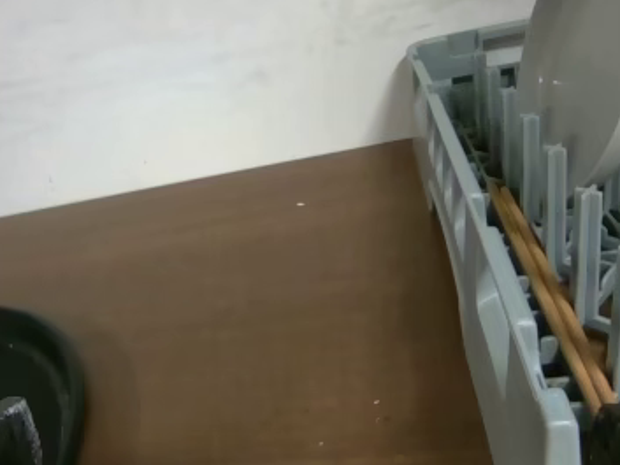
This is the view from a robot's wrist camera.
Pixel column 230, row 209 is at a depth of 561 millimetres.
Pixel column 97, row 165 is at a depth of 640 millimetres.
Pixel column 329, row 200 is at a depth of 532 millimetres.
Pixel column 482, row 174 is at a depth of 462 millimetres.
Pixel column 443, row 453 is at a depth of 282 millimetres.
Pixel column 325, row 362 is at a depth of 354 millimetres.
